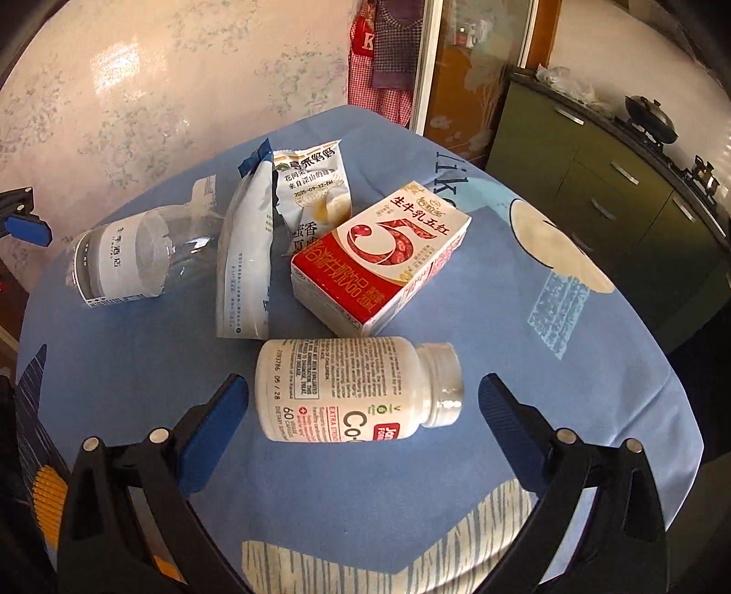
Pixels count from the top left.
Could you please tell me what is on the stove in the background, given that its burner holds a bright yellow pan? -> A dark pan, not bright yellow.
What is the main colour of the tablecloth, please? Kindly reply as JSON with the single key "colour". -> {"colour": "blue"}
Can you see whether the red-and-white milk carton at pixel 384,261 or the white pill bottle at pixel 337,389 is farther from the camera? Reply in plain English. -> Comparing the white pill bottle at pixel 337,389 and the red-and-white milk carton at pixel 384,261, the more distant object is the red-and-white milk carton.
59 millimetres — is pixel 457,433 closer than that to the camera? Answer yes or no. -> no
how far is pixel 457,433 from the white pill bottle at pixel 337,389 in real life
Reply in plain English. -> The direct distance between the white pill bottle at pixel 337,389 and pixel 457,433 works out to 78 millimetres.
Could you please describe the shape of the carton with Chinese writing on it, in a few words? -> A rectangular box.
